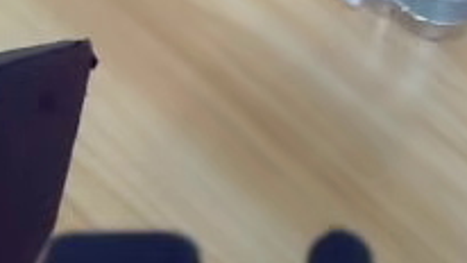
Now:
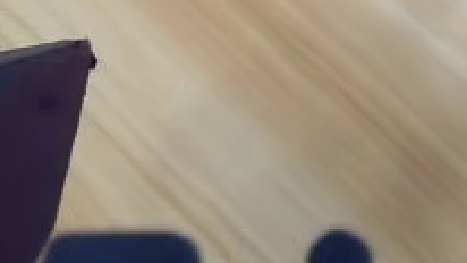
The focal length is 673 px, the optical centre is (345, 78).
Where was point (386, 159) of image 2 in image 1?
[343, 214]
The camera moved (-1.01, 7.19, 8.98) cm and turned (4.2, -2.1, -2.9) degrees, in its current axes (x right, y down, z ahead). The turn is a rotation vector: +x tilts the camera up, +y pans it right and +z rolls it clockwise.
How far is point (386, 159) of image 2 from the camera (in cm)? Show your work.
Match in image 1: (343, 214)
Lens distortion: small
Corrected for the turn = (343, 214) rotated by (-4.2, 2.1, 2.9) degrees = (360, 267)
Parallax in y = 267 - 159 = 108 px
Pixels from centre = 267 - 78 = 189 px
Depth = (focal length * move down - pixels from centre * move ahead) / parallax = (673 * 7.19 - 189 * 8.98) / 108 = (4838.87 - 1697.22) / 108 = 3141.65 / 108 = 29.1 cm
